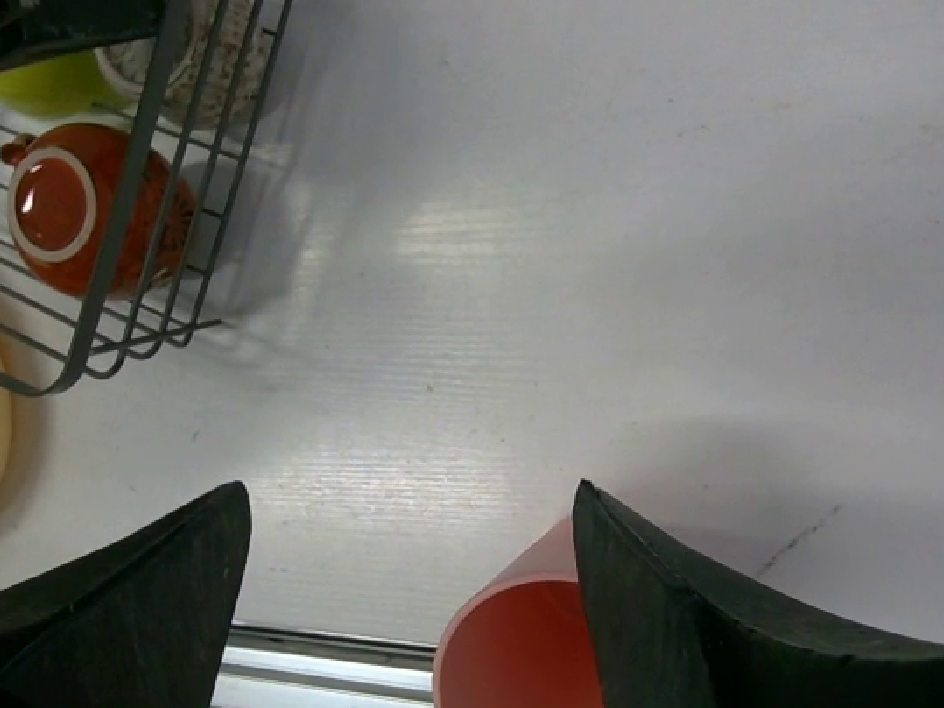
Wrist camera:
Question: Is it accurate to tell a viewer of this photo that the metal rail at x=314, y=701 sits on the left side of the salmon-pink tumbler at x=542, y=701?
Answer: yes

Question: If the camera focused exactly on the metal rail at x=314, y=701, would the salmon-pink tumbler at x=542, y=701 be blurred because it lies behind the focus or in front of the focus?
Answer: in front of the focus

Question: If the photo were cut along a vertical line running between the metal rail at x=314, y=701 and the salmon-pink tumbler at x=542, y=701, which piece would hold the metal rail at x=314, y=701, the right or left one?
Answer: left

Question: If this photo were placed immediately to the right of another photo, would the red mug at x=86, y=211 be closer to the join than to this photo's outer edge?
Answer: yes

